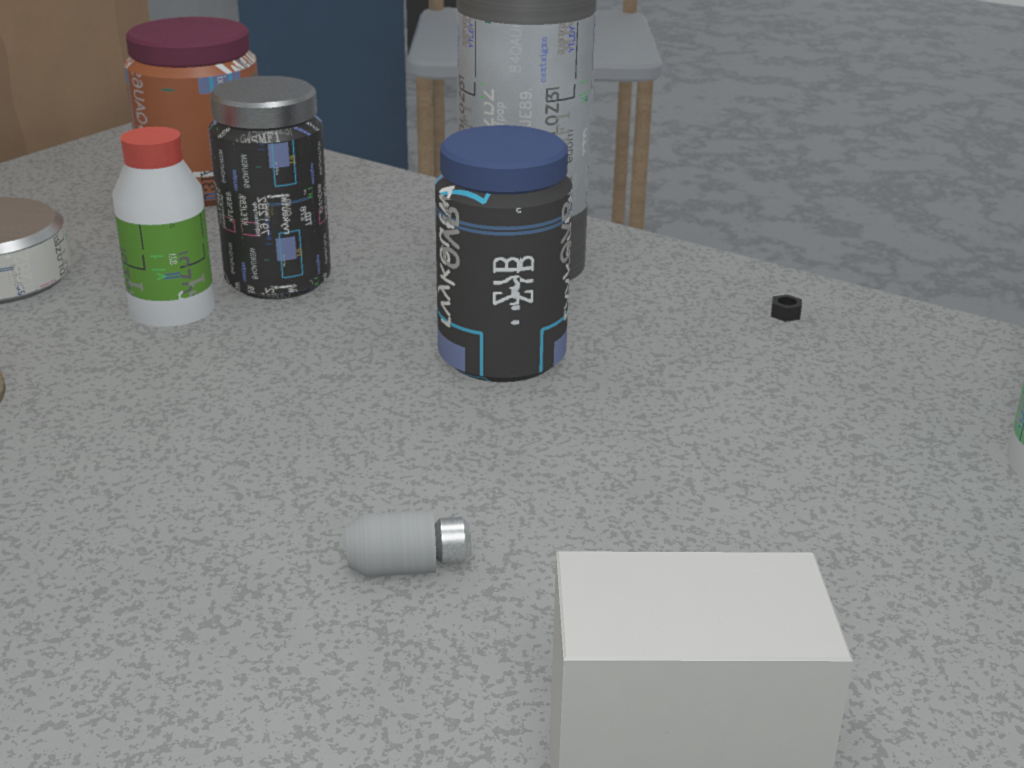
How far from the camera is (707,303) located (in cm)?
71.9

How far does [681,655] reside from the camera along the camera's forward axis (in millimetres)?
341

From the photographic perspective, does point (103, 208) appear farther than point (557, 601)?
Yes

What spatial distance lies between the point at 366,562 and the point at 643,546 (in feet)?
0.37

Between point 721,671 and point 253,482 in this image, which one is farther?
point 253,482

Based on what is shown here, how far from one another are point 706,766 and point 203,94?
58.2 cm

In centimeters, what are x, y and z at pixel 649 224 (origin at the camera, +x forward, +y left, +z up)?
(276.0, -29.8, 34.5)

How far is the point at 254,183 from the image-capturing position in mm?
677

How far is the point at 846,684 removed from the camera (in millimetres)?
345

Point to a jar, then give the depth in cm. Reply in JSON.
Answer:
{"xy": [270, 186], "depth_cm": 67.8}

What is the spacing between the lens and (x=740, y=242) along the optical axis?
2.68 meters

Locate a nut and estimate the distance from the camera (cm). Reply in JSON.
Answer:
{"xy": [786, 308], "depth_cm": 69.5}

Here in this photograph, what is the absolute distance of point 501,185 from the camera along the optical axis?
22.91 inches

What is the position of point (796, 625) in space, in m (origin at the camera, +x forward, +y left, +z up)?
(0.353, -0.079, -0.067)

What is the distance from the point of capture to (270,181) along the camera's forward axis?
67.7cm

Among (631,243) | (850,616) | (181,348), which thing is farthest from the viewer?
(631,243)

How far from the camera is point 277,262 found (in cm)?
69.9

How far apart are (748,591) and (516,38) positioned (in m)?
0.39

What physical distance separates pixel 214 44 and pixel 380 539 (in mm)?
433
